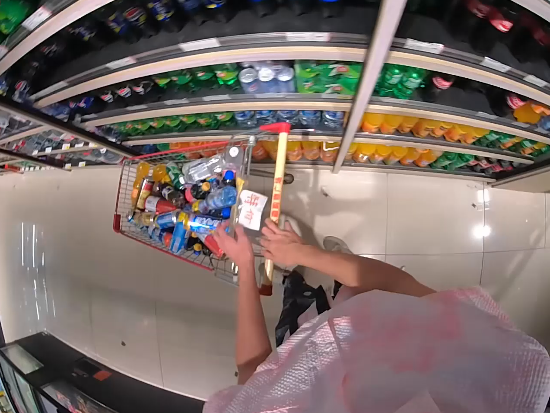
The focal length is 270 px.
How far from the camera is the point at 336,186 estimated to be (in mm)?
1678

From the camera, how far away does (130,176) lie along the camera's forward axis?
1.20m

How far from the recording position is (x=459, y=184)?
1.50m

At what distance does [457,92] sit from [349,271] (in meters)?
0.78

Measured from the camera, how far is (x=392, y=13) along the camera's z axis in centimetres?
30.1

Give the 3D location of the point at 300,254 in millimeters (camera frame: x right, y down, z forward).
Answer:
(63, 117, 643)

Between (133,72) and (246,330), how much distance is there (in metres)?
0.80

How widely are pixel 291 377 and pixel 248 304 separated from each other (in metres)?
0.30

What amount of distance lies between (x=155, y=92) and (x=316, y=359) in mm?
975

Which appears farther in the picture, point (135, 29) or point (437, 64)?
point (135, 29)

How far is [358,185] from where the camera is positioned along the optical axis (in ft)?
5.36

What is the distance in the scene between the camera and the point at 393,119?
0.99m

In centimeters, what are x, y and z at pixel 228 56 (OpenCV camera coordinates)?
(-11.1, -36.1, 55.9)

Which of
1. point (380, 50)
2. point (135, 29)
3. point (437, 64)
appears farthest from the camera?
point (135, 29)

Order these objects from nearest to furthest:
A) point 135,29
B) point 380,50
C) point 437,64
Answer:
point 380,50 < point 437,64 < point 135,29

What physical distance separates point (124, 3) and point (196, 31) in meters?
0.22

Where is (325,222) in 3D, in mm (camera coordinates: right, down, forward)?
(316, 99, 1647)

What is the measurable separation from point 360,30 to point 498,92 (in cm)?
62.4

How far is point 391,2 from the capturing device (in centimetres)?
28.0

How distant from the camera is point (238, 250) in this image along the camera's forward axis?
68.8 cm

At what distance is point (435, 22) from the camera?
1.561 ft
